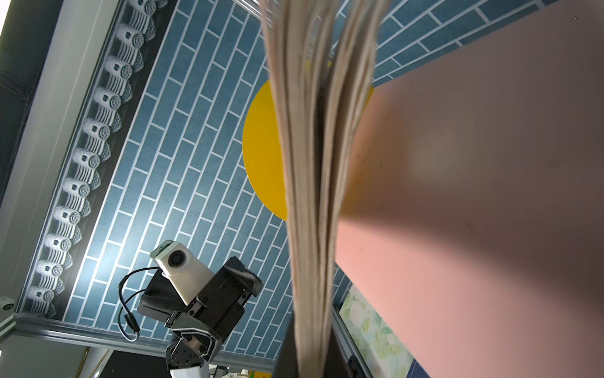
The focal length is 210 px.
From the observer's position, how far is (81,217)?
22.68 inches

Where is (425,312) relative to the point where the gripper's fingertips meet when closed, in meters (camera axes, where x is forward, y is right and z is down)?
(0.025, 0.068, 0.009)

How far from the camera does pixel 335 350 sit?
2.62 inches

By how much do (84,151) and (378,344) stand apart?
92.5cm

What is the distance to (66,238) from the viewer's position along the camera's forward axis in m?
0.578

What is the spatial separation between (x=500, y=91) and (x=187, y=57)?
679mm

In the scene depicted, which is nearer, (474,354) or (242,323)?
(474,354)

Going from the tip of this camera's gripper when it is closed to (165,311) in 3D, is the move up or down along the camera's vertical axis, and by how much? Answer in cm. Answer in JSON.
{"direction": "down", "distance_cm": 10.5}

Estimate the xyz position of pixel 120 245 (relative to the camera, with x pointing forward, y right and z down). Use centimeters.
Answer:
(61.6, -54.2, 13.0)

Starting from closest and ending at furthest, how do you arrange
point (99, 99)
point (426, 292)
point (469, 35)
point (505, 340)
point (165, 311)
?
point (505, 340) < point (426, 292) < point (165, 311) < point (469, 35) < point (99, 99)

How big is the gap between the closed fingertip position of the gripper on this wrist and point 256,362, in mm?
922

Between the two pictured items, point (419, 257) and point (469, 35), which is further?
point (469, 35)

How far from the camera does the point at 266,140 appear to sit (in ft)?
0.829

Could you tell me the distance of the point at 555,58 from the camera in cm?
10.6

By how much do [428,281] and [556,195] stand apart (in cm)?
6.7

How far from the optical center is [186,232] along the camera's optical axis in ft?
2.154

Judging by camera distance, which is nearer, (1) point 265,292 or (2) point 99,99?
(2) point 99,99

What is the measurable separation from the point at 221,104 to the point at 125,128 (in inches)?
9.87

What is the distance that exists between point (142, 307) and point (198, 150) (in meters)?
0.420

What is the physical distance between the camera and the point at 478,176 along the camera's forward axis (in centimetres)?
11.6

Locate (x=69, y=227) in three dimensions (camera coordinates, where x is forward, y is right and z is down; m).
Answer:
(0.574, -0.641, 0.074)

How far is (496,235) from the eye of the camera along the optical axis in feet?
0.331

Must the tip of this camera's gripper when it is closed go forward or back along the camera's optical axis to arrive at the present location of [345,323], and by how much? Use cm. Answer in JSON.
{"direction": "back", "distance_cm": 1.7}

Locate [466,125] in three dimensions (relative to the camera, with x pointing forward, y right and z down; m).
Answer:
(0.134, 0.100, -0.043)

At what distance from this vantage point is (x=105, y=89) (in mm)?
531

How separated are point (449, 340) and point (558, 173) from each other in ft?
0.279

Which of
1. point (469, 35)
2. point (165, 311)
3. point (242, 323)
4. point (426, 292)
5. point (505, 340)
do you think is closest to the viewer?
point (505, 340)
